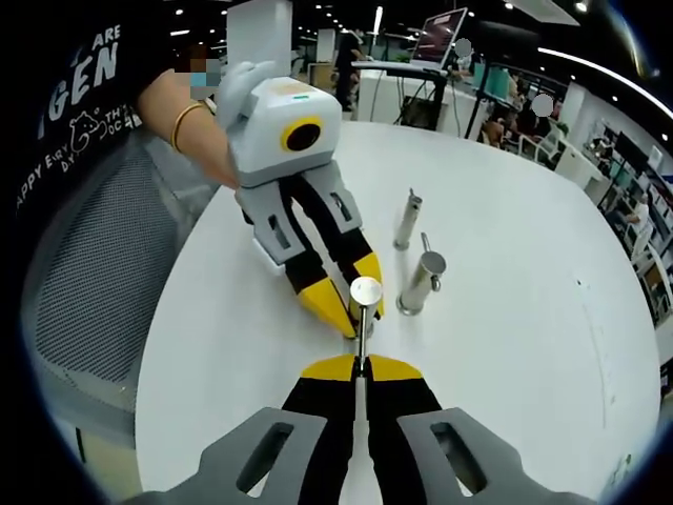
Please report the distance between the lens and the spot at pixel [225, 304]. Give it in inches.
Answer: approximately 7.2in
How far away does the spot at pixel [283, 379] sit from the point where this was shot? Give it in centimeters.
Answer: approximately 14.8cm
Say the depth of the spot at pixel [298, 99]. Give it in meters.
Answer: approximately 0.095m
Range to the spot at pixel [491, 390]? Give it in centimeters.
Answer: approximately 14.1cm
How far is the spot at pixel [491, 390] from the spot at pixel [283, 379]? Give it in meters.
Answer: approximately 0.179m
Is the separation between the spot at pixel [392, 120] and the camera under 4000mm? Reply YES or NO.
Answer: YES
